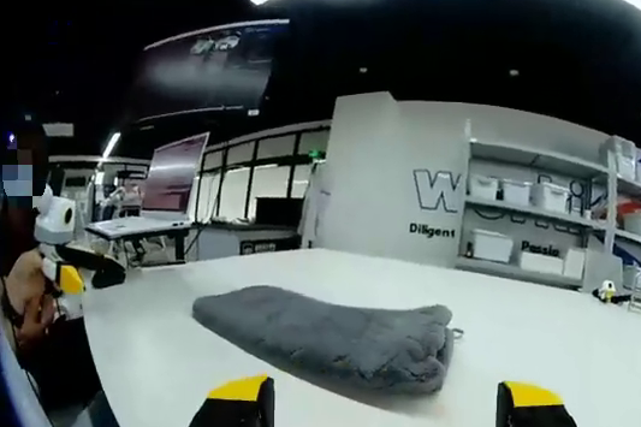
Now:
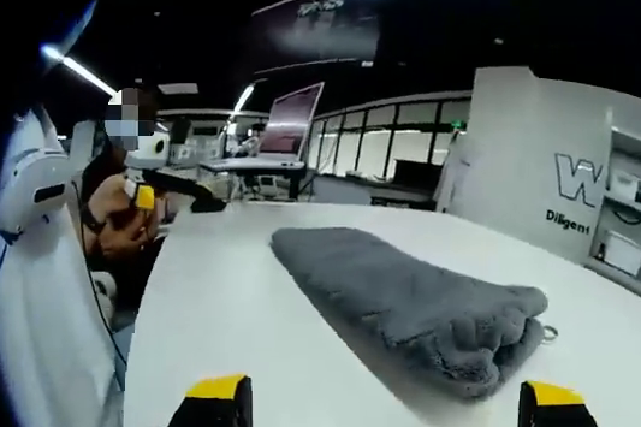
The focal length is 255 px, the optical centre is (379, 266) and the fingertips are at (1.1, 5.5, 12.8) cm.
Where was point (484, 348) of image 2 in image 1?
[429, 356]
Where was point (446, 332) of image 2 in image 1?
[404, 354]
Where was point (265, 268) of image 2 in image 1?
[203, 341]
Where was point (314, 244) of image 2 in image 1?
[239, 309]
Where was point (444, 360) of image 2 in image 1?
[412, 372]
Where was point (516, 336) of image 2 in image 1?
[442, 342]
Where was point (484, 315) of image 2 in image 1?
[420, 336]
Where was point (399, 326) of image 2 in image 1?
[368, 361]
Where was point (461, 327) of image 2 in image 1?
[412, 348]
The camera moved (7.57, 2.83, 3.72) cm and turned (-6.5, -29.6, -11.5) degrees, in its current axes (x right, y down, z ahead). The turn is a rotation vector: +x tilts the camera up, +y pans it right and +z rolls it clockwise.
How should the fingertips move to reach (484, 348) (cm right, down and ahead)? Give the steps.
In image 1: (429, 356)
Lens distortion: large, but it mostly cancels out here
Without the rotation = (429, 356) rotated by (6.5, 29.6, 11.5) degrees = (567, 368)
Parallax in x = 567 − 484 = 83 px
Pixels from centre = 567 − 379 = 188 px
Depth = (focal length × move right − pixels from centre × move ahead) / parallax = (255 × 7.57 − 188 × 3.72) / 83 = (1930.35 − 699.36) / 83 = 1230.99 / 83 = 14.8 cm
Right of the camera ≈ 6.7 cm
Down from the camera ≈ 5.2 cm
Offset = (right, down, depth) − fingertips = (6.7, 5.2, 14.8) − (1.1, 5.5, 12.8) = (5.6, -0.3, 2.0) cm
Between the fingers? no
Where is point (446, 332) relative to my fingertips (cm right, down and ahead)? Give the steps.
In image 1: (404, 354)
Lens distortion: small
Without the rotation = (404, 354) rotated by (6.5, 29.6, 11.5) degrees = (534, 354)
Parallax in x = 534 − 446 = 88 px
Pixels from centre = 534 − 379 = 155 px
Depth = (focal length × move right − pixels from centre × move ahead) / parallax = (255 × 7.57 − 155 × 3.72) / 88 = (1930.35 − 576.6) / 88 = 1353.75 / 88 = 15.4 cm
Right of the camera ≈ 4.2 cm
Down from the camera ≈ 4.1 cm
Offset = (right, down, depth) − fingertips = (4.2, 4.1, 15.4) − (1.1, 5.5, 12.8) = (3.1, -1.4, 2.6) cm
Between the fingers? no
